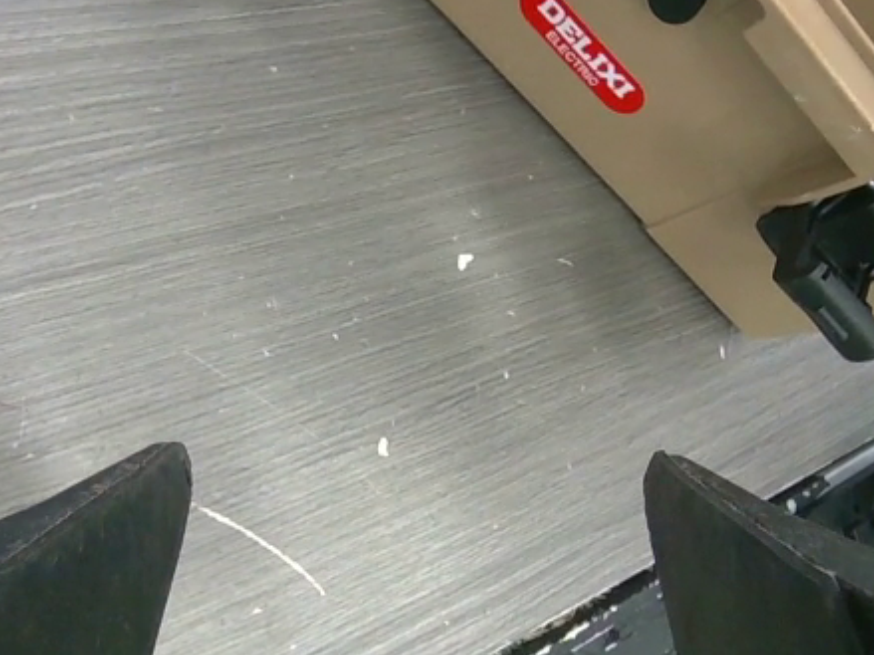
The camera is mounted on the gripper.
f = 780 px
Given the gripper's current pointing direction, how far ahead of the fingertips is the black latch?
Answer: About 178 millimetres, forward only.
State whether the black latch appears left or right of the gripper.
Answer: Should be right.
